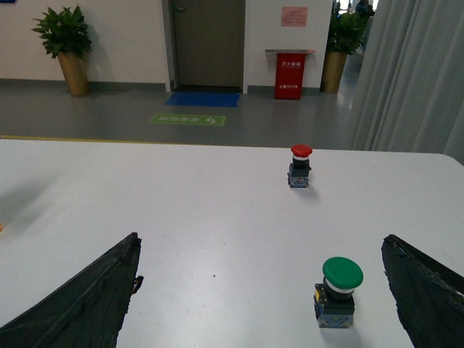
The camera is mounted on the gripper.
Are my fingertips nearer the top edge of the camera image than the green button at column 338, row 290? yes
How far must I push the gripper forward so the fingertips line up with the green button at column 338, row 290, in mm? 101
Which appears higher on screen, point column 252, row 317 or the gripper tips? the gripper tips
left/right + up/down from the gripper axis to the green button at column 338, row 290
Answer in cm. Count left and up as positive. (-8.9, -15.3)
